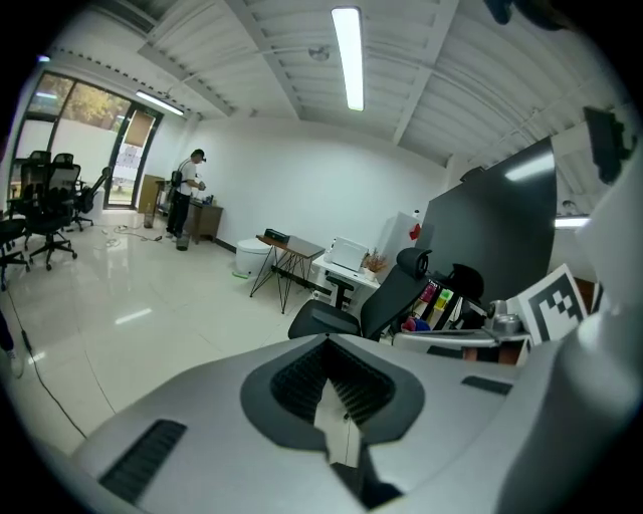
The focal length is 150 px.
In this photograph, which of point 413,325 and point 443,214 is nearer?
point 413,325

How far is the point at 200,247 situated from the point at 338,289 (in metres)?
2.525

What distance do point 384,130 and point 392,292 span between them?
2.460 metres

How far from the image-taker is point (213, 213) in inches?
93.12

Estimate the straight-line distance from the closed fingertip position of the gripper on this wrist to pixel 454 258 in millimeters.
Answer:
969

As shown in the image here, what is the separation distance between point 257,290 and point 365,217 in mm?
1792

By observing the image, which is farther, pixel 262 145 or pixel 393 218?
pixel 262 145

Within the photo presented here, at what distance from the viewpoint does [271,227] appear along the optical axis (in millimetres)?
2417

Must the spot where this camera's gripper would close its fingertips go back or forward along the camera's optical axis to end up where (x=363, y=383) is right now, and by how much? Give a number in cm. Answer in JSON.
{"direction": "back", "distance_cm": 4.2}

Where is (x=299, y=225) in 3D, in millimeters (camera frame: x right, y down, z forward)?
(-382, -528, 2327)

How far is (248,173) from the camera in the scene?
7.731 ft

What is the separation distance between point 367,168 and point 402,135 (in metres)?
0.704

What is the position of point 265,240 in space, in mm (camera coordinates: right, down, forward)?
(-580, -184, 1441)

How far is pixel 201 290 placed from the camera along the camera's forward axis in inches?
53.16

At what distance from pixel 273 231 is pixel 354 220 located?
3.873ft

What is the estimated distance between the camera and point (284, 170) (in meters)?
2.247

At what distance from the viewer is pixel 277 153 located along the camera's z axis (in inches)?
87.54

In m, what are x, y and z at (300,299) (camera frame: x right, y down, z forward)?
(-0.323, 0.563, 2.041)

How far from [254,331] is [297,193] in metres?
2.004

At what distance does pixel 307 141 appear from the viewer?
2115 millimetres

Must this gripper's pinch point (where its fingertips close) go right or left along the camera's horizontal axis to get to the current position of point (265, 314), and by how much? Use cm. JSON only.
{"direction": "left", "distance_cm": 62.1}

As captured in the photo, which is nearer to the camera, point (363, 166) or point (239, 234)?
point (363, 166)

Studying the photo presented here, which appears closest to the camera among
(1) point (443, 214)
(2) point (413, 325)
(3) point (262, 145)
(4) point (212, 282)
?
(2) point (413, 325)

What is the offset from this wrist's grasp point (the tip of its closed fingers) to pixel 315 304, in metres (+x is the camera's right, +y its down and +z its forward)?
(-0.074, 0.312, 1.069)

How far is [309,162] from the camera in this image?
2.162 m

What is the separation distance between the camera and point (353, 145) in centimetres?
201.1

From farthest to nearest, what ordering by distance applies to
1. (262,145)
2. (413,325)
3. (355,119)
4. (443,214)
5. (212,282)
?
(262,145)
(355,119)
(212,282)
(443,214)
(413,325)
